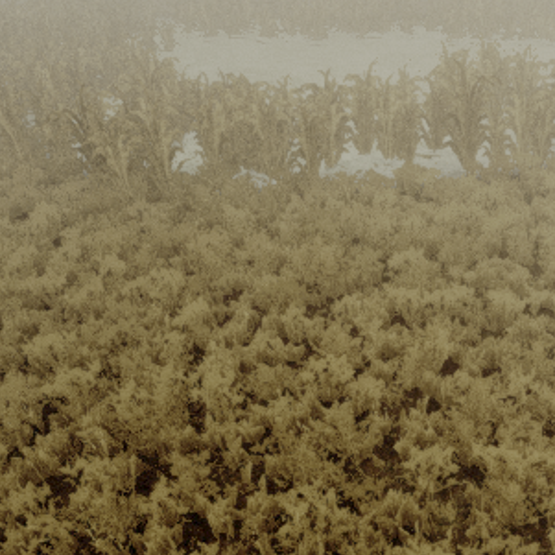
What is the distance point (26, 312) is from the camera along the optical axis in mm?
9007

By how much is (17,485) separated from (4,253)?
15.1 feet

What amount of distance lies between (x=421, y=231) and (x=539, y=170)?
10.1 ft

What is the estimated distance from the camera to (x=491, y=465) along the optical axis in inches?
201

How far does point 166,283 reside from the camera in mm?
8723

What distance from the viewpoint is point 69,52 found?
1886cm

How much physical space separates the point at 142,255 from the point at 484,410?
18.6 feet

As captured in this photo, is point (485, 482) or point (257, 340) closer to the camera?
point (485, 482)

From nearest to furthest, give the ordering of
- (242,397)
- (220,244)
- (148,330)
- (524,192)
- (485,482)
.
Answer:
1. (485,482)
2. (242,397)
3. (148,330)
4. (220,244)
5. (524,192)

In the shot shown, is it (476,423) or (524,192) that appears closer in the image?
(476,423)

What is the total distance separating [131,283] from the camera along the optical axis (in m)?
8.87

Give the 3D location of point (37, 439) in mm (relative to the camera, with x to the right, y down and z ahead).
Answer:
(-2573, 1812, 6771)

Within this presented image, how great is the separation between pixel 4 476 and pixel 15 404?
3.30ft

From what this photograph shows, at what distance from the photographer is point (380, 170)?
41.6 ft

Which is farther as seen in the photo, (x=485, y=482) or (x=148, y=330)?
(x=148, y=330)

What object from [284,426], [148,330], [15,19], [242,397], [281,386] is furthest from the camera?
[15,19]

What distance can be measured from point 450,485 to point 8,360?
5.92 metres

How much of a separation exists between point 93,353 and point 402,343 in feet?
12.9

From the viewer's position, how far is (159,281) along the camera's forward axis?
863 cm

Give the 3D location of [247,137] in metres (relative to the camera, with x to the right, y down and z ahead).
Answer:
(-0.51, -2.76, 12.33)

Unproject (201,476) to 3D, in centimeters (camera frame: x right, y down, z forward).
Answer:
(-72, 198, 583)

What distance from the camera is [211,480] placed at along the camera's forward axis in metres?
6.19

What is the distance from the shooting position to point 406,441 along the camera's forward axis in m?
5.70
